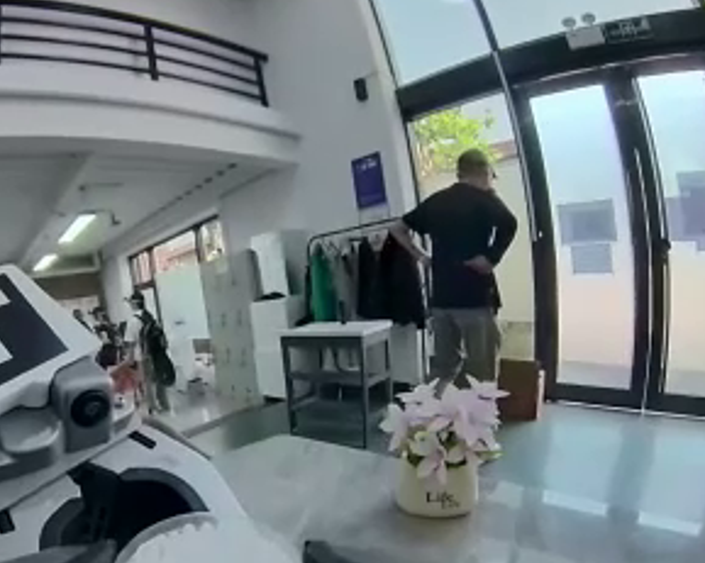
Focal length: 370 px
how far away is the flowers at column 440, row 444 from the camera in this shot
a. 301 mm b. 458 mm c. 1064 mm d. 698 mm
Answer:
b. 458 mm
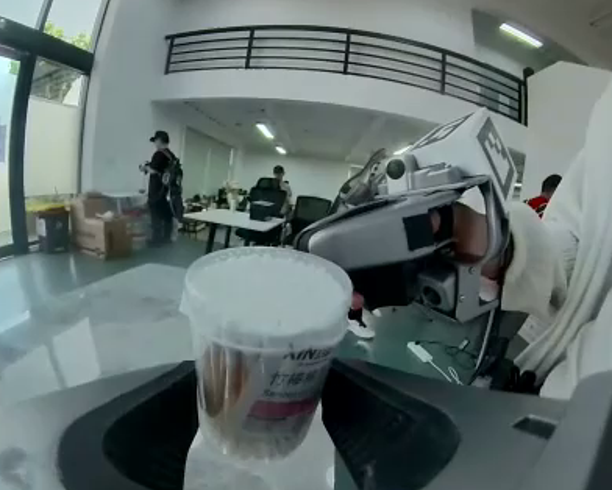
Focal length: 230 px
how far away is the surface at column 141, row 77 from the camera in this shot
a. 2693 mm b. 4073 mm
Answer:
a. 2693 mm
